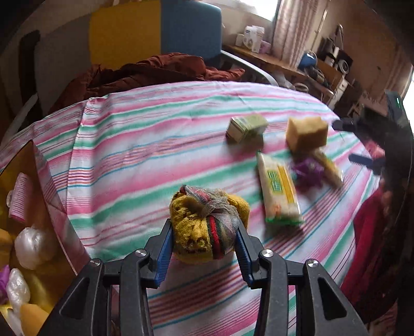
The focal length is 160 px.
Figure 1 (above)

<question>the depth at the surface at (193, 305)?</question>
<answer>0.108 m</answer>
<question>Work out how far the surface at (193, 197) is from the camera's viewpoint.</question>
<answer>0.111 m</answer>
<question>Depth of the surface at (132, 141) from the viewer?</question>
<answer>0.208 m</answer>
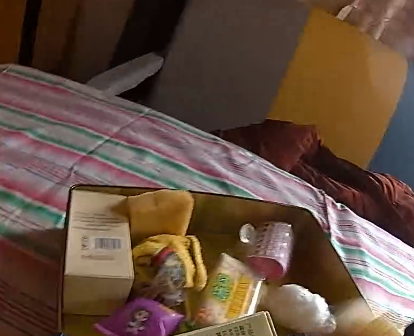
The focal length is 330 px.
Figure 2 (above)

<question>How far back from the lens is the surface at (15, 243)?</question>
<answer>0.265 m</answer>
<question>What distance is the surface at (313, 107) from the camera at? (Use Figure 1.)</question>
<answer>0.438 m</answer>
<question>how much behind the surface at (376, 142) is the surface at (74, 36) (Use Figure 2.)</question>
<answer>0.277 m</answer>
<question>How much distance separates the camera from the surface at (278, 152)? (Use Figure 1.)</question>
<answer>0.244 m</answer>
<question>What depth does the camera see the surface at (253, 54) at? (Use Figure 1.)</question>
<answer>0.773 m</answer>
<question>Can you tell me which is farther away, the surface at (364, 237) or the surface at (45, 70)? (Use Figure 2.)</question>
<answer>the surface at (45, 70)</answer>
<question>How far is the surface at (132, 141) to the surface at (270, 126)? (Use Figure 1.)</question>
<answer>0.257 m</answer>
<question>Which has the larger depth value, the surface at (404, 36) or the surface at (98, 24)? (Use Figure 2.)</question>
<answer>the surface at (98, 24)</answer>
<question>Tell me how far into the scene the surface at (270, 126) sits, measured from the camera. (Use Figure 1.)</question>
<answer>0.289 m</answer>
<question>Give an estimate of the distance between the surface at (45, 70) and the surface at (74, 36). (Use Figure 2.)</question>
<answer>0.224 m</answer>
